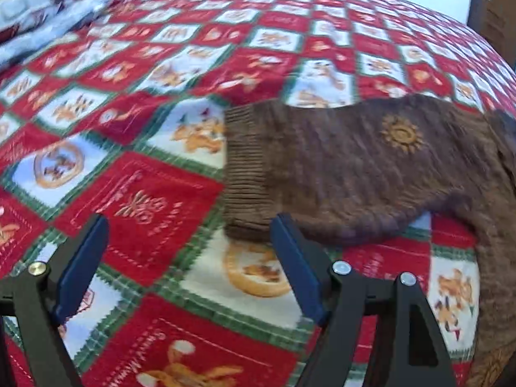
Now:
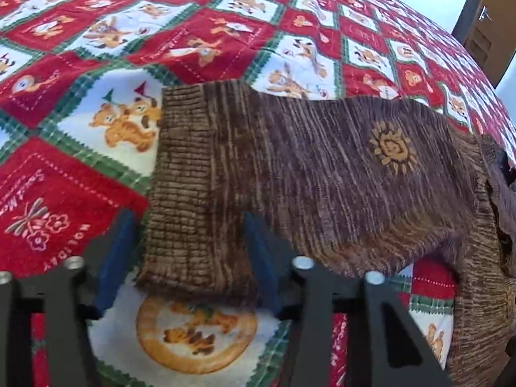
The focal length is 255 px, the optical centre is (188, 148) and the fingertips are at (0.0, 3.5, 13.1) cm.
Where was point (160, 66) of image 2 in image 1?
[217, 95]
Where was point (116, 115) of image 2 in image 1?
[191, 132]
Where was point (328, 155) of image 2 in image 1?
[349, 144]
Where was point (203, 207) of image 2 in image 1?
[263, 182]
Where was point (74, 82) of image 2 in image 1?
[155, 112]
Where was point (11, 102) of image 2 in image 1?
[106, 128]
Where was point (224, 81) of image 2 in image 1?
[266, 101]
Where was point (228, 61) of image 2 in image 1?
[266, 87]
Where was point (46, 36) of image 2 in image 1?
[115, 80]
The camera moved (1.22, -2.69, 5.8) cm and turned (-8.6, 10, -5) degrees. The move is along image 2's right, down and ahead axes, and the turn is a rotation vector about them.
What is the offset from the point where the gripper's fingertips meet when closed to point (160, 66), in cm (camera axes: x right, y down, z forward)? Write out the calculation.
Same point in image 1: (217, 95)
Lens distortion: too large to triangulate
Depth by eye ≈ 17.4 cm
Right of the camera ≈ -2.0 cm
Down from the camera ≈ -5.9 cm
Offset = (right, down, depth) - fingertips = (-2.0, -5.9, 17.4) - (0.0, 3.5, 13.1) = (-2.0, -9.4, 4.3) cm
If I closed now, would that point be between the fingertips? no
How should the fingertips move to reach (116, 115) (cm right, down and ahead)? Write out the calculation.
Same point in image 1: (191, 132)
Lens distortion: small
Corrected for the turn = (191, 132) rotated by (8.6, -10, 5) degrees = (149, 91)
Shift in x = 149 - 116 = 33 px
Pixels from centre = 149 - 188 = -39 px
Depth = (focal length · move right - pixels from centre · move ahead) / shift = (255 · 1.22 - (-39) · 5.8) / 33 = (311.1 - (-226.2)) / 33 = 537.3 / 33 = 16.3 cm
Right of the camera ≈ -4.8 cm
Down from the camera ≈ -2.2 cm
Offset = (right, down, depth) - fingertips = (-4.8, -2.2, 16.3) - (0.0, 3.5, 13.1) = (-4.8, -5.7, 3.2) cm
If I closed now, would that point be between the fingertips? no
